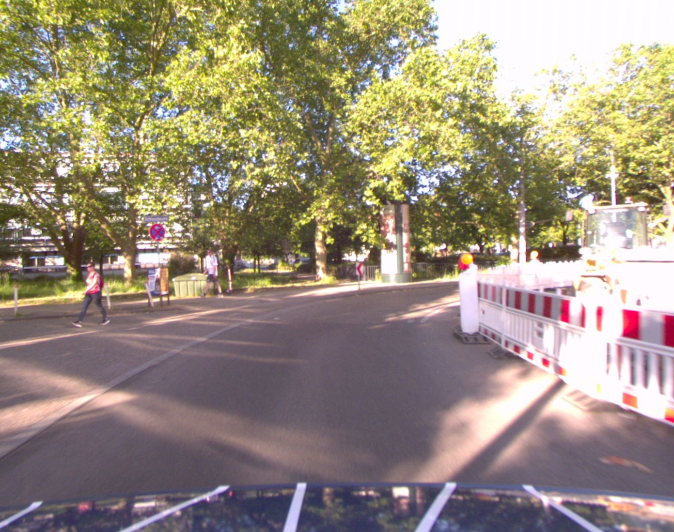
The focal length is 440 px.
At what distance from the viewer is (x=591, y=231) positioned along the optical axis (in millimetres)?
11777

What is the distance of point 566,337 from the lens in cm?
488

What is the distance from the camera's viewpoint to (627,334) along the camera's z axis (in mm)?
4067

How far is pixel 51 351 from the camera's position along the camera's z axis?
26.4 ft

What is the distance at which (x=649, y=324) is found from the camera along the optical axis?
5176 millimetres

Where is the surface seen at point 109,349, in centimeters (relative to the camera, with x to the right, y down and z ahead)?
(-434, 158, 804)

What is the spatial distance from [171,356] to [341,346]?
304 cm

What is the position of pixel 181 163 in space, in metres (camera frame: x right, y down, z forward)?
(-7.22, -4.69, 19.67)

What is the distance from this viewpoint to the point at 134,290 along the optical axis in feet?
64.1

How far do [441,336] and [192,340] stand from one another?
16.6ft

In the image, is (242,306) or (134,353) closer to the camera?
(134,353)

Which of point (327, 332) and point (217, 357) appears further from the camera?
point (327, 332)

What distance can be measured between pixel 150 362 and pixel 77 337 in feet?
12.7

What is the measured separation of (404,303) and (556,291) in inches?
260

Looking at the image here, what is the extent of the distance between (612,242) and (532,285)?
6.14 metres

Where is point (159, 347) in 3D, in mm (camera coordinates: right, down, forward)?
(-3451, 1565, 8245)

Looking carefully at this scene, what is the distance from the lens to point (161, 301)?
16777 mm

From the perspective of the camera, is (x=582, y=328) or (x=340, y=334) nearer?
(x=582, y=328)

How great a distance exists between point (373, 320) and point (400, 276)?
11.4 m

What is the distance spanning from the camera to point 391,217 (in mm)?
22345

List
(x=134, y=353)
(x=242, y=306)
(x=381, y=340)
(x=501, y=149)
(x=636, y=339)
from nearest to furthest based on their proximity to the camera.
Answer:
(x=636, y=339) < (x=134, y=353) < (x=381, y=340) < (x=242, y=306) < (x=501, y=149)

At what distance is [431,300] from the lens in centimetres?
1549

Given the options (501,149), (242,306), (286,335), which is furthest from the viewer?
(501,149)
